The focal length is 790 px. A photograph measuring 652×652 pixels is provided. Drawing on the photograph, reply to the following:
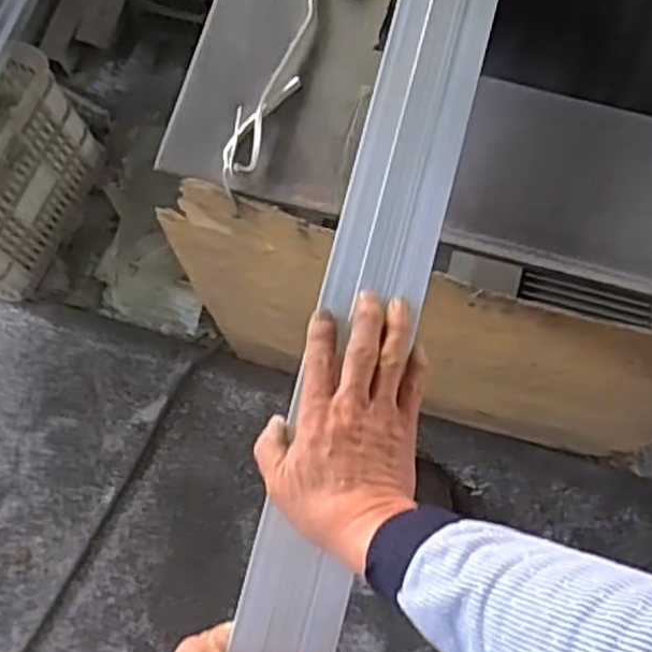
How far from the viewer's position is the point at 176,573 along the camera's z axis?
1432 mm

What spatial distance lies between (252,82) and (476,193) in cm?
22.2

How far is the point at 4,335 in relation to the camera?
1.500m

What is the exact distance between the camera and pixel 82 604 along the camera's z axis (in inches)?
54.78

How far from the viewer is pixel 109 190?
157.4 centimetres

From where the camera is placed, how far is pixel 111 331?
1.494m

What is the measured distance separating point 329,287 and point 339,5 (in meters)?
0.295

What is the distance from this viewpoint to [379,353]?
0.574 meters

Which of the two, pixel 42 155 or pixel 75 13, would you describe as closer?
pixel 42 155

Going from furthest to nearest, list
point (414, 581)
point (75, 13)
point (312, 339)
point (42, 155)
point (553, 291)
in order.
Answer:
point (75, 13) → point (42, 155) → point (553, 291) → point (312, 339) → point (414, 581)

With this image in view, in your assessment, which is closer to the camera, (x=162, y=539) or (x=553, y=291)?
(x=553, y=291)

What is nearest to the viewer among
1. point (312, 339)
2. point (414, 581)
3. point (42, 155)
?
point (414, 581)

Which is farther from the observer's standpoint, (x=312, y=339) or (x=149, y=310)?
(x=149, y=310)

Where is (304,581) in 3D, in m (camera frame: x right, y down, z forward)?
(-0.016, 0.188, 0.577)

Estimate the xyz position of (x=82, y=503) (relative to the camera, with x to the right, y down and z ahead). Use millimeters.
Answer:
(-431, 315, 1410)

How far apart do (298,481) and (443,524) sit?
0.365ft

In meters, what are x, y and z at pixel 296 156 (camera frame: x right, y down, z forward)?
(-0.025, -0.148, 0.693)

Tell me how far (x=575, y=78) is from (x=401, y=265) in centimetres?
27.7

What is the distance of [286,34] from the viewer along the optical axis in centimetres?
72.3

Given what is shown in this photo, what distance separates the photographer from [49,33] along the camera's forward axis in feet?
5.035

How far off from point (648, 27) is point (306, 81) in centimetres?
30.3

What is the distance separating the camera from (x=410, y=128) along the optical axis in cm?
62.3

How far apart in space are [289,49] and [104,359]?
91.2 cm
